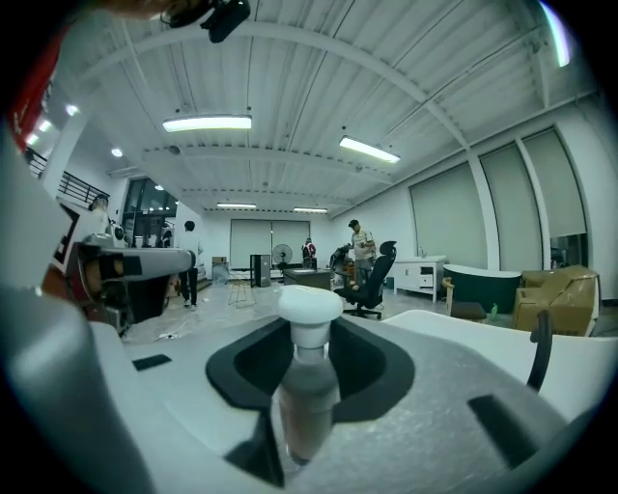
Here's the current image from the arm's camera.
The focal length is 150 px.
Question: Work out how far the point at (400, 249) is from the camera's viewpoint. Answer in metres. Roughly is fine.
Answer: Approx. 3.42 m

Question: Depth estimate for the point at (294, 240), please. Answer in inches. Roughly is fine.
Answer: Approx. 227 in

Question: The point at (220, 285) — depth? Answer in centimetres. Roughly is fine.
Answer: Approx. 444 cm

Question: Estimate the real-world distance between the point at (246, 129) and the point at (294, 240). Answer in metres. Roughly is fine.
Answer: Approx. 4.30 m

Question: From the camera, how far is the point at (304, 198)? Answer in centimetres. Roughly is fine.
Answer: Approx. 451 cm

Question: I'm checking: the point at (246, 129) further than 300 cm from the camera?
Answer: No

